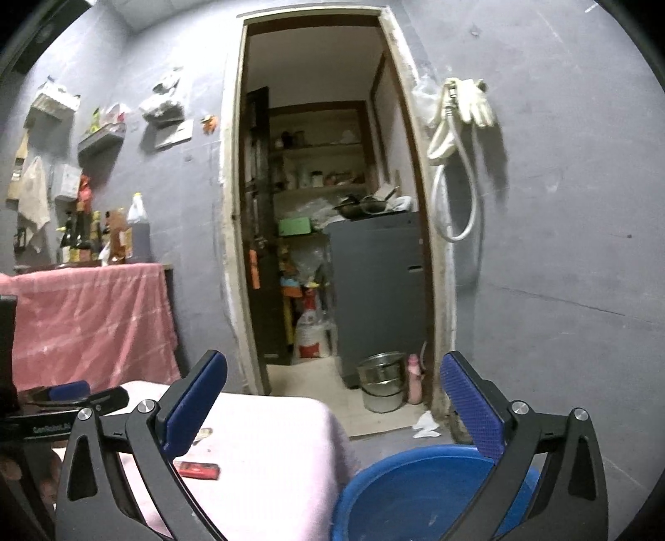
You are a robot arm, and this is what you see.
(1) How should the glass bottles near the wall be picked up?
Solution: Gently, one at a time, kept upright
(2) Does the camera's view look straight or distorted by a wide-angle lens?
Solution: Wide-angle, with dark curved corners
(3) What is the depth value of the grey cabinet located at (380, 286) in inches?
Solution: approx. 47.0 inches
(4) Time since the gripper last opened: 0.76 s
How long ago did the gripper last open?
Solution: The gripper last opened 0.76 s ago.
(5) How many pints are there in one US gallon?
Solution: There are 8 US pints in one US gallon.
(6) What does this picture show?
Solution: A gripper with two blue-padded fingers is in a grey-walled room with pink-covered surfaces, a blue tub and an open doorway leading to a cluttered storage area.
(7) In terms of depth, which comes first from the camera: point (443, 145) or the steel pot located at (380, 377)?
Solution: point (443, 145)
